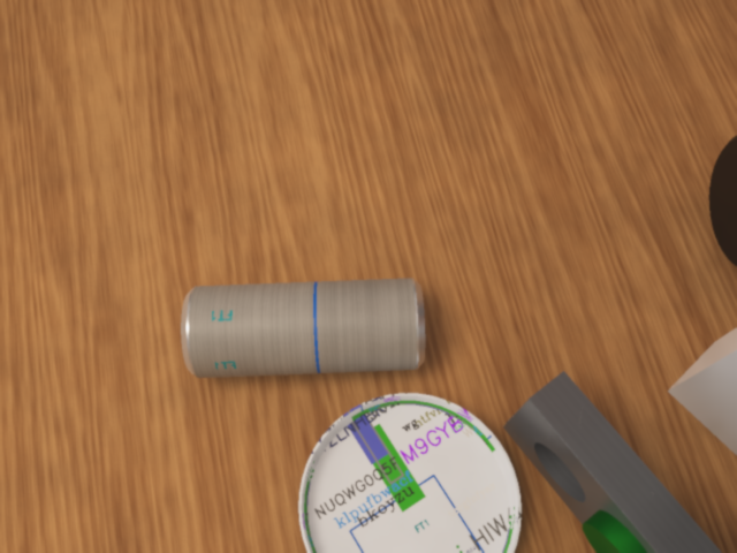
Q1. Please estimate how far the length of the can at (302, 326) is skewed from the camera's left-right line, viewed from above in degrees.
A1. 2 deg

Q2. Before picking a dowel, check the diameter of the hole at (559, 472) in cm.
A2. 3.8 centimeters

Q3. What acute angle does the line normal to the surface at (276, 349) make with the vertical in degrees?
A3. 44 deg

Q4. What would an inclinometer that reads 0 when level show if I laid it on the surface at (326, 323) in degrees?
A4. 13 deg

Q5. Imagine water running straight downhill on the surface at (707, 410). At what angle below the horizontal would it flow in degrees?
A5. 90 deg

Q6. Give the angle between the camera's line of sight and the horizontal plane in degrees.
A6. 69 deg

